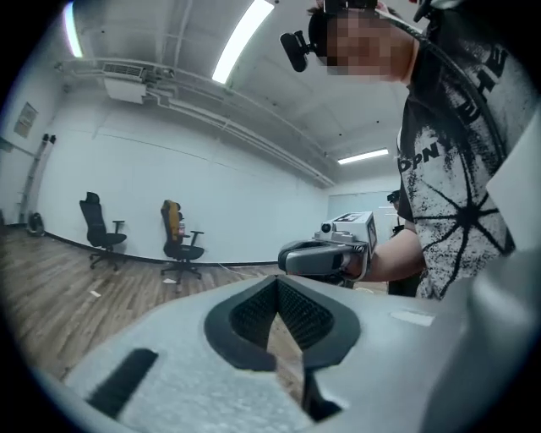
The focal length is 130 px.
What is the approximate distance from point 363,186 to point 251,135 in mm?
3215

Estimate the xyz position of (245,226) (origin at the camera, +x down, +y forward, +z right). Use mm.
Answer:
(262, 2912, -665)

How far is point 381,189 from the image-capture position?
267.6 centimetres

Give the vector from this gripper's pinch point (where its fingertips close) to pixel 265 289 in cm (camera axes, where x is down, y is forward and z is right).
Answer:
(0.6, -1.8, -1.5)

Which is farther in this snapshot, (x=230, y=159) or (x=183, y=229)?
(x=230, y=159)

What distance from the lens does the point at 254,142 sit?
2774mm

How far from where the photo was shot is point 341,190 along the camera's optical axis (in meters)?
3.764

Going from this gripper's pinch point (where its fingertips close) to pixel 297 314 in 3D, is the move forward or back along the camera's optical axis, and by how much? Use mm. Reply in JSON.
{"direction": "back", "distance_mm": 30}

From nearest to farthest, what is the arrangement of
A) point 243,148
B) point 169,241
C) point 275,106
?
point 169,241 < point 275,106 < point 243,148

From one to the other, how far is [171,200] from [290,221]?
2.951 metres

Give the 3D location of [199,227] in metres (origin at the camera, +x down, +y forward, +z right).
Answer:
(0.243, 2.343, -1.485)

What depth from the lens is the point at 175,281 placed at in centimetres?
160.7

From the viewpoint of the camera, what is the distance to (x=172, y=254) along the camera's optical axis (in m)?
1.774

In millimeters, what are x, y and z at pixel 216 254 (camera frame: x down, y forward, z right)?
(838, 2535, -1226)

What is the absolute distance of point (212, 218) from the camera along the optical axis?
248.4 cm

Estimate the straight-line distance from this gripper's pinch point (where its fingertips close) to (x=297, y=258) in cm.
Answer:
4.9

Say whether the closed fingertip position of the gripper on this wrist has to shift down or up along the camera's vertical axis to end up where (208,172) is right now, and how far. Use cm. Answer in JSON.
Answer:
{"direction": "up", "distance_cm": 93.7}

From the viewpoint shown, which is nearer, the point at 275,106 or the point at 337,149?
the point at 275,106

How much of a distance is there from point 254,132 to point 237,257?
2.912 m

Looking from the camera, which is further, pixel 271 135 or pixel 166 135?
pixel 271 135

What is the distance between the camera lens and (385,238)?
8.092 ft

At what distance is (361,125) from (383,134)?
24.08 inches

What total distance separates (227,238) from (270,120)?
2.902m

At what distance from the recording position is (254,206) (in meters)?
3.028

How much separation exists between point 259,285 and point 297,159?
3672 millimetres

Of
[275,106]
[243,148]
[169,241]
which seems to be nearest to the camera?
[169,241]

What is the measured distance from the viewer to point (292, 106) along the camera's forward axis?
2241 mm
